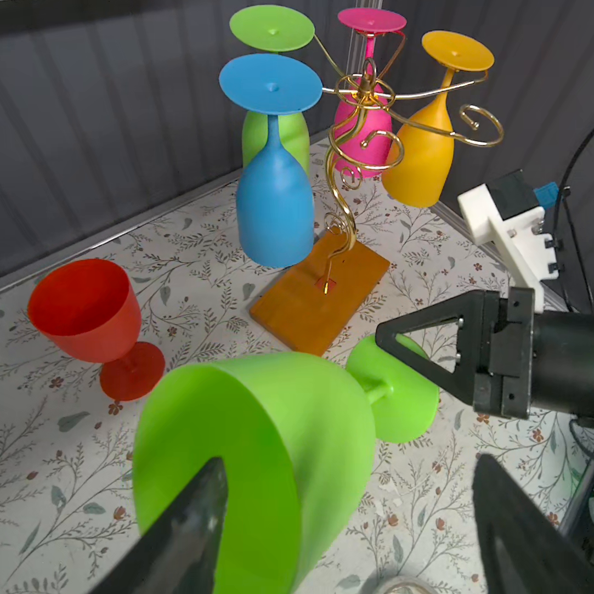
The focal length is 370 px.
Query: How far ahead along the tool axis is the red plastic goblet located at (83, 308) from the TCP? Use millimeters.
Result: 272
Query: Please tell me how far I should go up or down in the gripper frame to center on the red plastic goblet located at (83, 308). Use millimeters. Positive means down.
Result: 124
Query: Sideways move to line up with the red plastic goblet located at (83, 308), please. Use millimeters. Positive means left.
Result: 277
